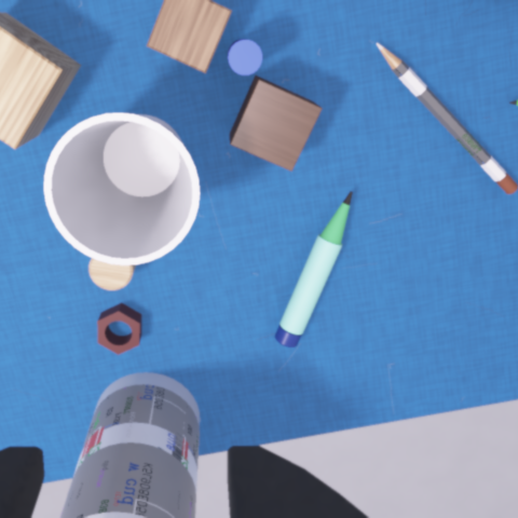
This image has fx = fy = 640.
What's the vertical misalignment between the gripper heading and the cube seen at [189, 30], seen in the wrist cam? Reply in plain English. Answer: 8.0cm up relative to the gripper axis.
what's the side-to-side gap from the fingers to the block seen at [5, 78]
Reply in plain English. Answer: 8.1cm to the left, more or less.
pointing line of jaws within 2cm of the cup Answer: no
Find the depth of the nut. Reply in plain English. Answer: Maybe 40.0cm.
